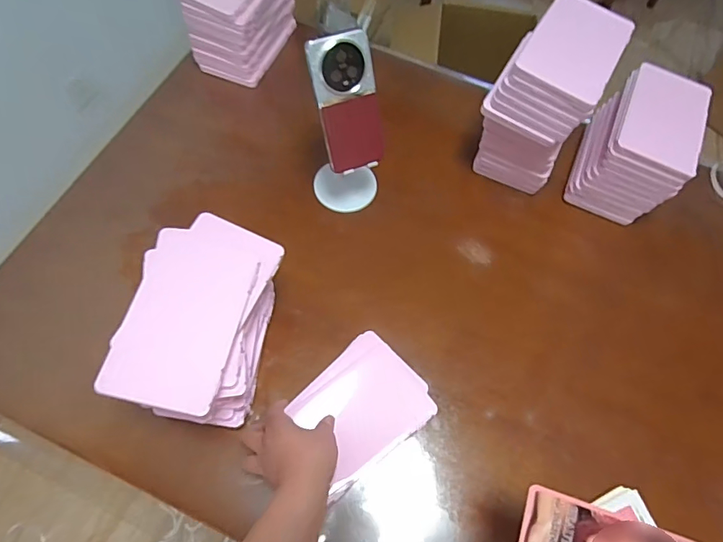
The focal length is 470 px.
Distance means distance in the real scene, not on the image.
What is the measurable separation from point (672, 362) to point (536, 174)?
318 mm

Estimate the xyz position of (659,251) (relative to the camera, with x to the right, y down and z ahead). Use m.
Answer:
(0.459, -0.029, 0.728)

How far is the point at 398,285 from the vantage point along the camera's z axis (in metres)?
0.679

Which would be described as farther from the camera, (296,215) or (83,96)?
(83,96)

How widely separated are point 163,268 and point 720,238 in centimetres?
81.9

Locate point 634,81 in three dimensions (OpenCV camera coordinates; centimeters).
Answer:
(40.4, -28.0, 69.9)

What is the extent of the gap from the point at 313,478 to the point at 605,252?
0.547 metres

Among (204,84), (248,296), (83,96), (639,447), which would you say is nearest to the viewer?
(248,296)

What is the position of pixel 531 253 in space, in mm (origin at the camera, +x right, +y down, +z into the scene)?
(263, -27, 729)

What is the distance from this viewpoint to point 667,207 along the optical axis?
77.8cm

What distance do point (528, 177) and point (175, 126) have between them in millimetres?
577

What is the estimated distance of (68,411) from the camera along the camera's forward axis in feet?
1.984

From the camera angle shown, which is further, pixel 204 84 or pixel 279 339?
pixel 204 84

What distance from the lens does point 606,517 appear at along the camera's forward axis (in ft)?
1.338

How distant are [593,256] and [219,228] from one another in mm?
547

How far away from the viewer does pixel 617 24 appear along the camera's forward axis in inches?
24.47

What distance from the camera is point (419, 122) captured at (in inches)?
34.23

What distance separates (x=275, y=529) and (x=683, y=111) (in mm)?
752

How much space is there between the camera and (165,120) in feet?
2.592

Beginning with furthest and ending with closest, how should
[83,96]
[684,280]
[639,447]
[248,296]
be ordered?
1. [83,96]
2. [684,280]
3. [639,447]
4. [248,296]

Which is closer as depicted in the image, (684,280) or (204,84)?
(684,280)

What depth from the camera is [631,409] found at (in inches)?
24.45

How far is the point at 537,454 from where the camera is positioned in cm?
59.3
